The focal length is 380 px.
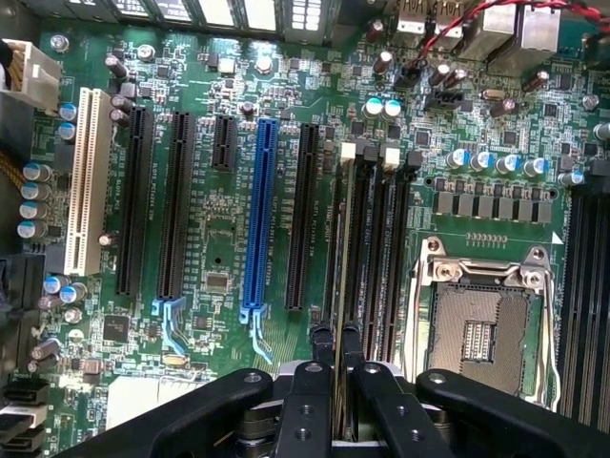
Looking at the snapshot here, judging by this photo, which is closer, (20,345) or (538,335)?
(20,345)

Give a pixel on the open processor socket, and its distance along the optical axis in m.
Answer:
[482, 324], 0.192 m

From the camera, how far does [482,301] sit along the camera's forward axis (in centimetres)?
19.2

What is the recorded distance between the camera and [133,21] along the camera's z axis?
183mm

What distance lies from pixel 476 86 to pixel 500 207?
0.064 meters

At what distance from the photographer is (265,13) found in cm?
17.0

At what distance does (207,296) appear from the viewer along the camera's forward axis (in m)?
0.189

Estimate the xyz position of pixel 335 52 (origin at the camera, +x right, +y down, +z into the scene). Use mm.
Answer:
(16, -93, 191)

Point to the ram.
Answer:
(340,239)

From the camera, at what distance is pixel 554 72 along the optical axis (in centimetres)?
19.6

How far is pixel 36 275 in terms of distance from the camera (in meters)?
0.178

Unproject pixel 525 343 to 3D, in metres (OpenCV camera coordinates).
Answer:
(0.116, 0.058, 0.194)

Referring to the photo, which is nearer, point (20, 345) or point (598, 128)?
point (20, 345)

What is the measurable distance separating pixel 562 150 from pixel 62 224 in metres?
0.259

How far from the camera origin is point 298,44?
190mm

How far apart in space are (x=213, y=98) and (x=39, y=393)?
0.167 m

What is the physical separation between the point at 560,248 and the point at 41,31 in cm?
28.6

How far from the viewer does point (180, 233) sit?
181 mm
